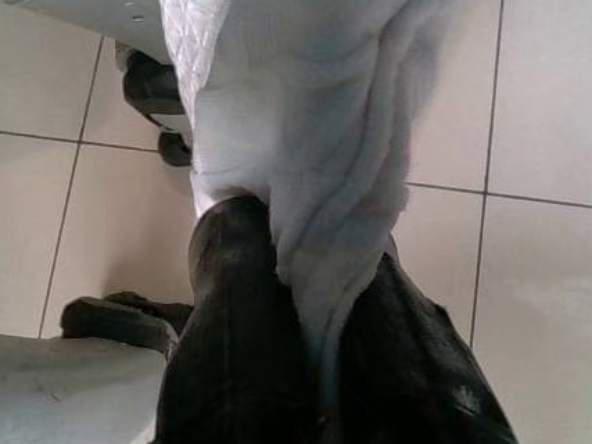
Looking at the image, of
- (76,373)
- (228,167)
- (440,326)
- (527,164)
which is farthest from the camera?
(527,164)

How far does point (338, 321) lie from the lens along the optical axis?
62mm

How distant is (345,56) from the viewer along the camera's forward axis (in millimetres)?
71

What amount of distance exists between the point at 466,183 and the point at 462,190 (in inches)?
0.40

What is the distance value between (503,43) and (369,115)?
737 millimetres

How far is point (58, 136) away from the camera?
0.874 meters

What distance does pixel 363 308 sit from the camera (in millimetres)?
63

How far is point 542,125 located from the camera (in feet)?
2.343

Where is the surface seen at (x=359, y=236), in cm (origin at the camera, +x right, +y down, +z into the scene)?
(0.7, 0.2, 6.5)

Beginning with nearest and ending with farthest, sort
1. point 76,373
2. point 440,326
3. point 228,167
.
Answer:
point 440,326, point 228,167, point 76,373

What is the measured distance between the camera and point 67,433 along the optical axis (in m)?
0.276

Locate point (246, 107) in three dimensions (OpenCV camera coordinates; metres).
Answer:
(-0.007, -0.017, 0.081)

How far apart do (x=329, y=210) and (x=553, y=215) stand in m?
0.720

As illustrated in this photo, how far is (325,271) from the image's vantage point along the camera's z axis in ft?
0.209

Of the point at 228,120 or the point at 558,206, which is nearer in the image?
the point at 228,120

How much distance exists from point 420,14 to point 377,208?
28 millimetres

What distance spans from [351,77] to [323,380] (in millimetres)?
37

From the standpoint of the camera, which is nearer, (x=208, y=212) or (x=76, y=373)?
(x=208, y=212)

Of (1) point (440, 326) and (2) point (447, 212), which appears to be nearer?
(1) point (440, 326)

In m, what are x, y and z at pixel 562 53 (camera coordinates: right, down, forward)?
(0.337, -0.215, 0.721)

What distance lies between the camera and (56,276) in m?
0.821

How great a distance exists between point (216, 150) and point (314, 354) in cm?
4.0

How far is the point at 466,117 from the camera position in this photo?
2.382ft
